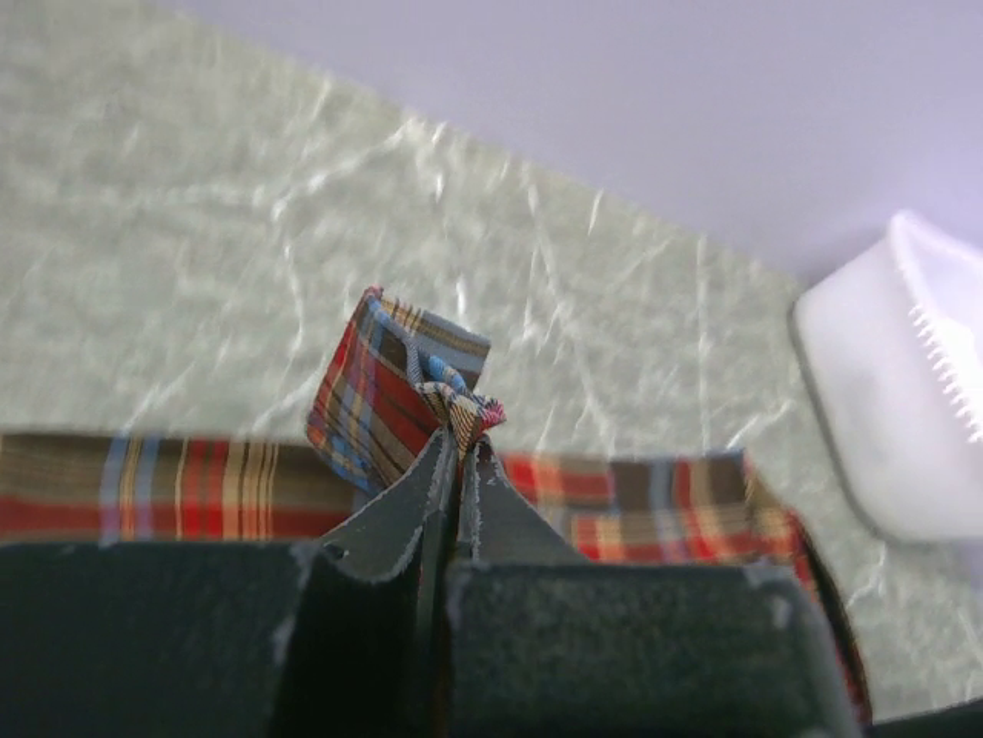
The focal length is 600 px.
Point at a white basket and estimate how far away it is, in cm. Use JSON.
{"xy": [888, 329], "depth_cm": 58.5}
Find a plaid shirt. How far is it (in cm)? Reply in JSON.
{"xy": [404, 369], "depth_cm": 17.5}
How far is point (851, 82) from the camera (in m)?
0.521
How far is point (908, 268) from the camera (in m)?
0.571
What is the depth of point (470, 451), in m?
0.129
